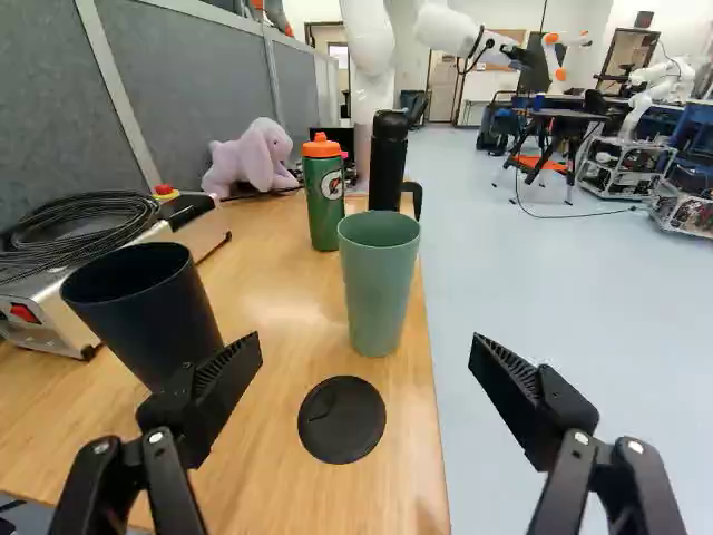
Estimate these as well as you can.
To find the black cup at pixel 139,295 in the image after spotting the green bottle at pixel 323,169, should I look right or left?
Left.
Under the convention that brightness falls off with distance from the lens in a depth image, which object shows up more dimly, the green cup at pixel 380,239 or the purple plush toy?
The purple plush toy.
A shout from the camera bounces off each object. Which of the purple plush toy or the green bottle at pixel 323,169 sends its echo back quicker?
The green bottle.
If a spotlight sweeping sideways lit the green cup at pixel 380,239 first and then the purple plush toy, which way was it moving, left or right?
Left.
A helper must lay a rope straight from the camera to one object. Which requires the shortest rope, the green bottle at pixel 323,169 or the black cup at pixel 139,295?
The black cup.
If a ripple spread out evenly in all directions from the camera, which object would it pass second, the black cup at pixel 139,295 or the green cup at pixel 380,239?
The green cup.
